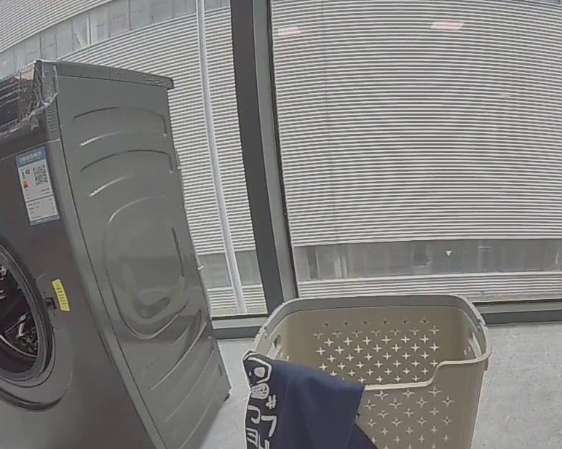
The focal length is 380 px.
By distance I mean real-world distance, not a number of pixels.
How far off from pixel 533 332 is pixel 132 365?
4.002 ft

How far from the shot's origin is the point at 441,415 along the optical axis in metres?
0.478

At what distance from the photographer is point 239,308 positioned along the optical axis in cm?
146.4

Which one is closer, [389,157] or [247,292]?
[389,157]

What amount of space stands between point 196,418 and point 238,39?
3.268 feet

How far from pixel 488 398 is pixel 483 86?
96.6cm

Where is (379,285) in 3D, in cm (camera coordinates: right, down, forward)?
(34.9, 21.4, 132.6)

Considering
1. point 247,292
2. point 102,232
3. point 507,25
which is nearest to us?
point 102,232

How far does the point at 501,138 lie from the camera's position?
1.117 meters

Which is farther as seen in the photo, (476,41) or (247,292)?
(247,292)

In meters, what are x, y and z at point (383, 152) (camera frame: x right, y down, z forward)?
(0.317, -0.241, 1.219)

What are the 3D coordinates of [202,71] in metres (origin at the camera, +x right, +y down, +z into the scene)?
(-0.267, -0.491, 1.269)

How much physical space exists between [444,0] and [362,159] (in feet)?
1.876

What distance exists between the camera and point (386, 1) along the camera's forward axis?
111.2 centimetres

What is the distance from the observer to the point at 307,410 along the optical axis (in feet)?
1.596

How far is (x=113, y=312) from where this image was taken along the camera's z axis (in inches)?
26.31

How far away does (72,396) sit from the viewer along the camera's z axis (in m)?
0.696

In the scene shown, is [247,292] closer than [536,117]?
No

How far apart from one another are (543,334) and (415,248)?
1.833 ft

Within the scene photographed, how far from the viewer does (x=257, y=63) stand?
44.09 inches

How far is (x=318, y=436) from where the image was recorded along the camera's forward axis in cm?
48.1

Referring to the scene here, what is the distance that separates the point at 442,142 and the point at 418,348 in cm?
74.0

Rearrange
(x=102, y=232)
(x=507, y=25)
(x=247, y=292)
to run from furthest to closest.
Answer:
(x=247, y=292) > (x=507, y=25) > (x=102, y=232)
